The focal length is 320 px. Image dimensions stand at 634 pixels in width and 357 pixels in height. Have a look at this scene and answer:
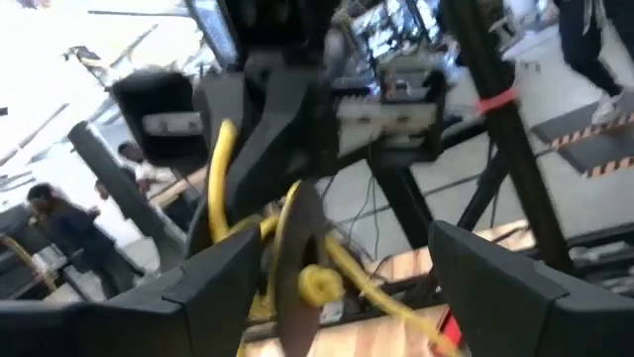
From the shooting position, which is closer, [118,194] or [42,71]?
[118,194]

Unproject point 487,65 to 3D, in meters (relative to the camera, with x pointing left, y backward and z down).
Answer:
(-0.213, -0.403, -0.146)

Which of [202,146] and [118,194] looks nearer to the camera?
[202,146]

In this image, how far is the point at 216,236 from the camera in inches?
4.27

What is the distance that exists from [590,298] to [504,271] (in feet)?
0.049

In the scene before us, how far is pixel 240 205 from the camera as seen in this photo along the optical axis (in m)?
0.117

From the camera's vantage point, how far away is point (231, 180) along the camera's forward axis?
0.391 ft

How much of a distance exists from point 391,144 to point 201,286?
0.150 metres

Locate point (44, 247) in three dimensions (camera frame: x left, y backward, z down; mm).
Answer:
(1883, -2169, 449)

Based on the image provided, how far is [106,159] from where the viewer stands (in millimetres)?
1723

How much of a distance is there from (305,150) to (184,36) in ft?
15.481

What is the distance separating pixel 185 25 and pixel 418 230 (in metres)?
4.269

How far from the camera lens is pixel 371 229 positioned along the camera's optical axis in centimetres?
241.9

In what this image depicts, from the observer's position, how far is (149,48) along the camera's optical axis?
4.071m

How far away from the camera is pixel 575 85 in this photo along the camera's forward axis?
277.6cm

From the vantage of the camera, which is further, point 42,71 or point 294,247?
point 42,71

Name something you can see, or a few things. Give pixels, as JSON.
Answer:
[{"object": "cord", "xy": [321, 285]}]

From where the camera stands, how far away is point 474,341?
0.268 feet
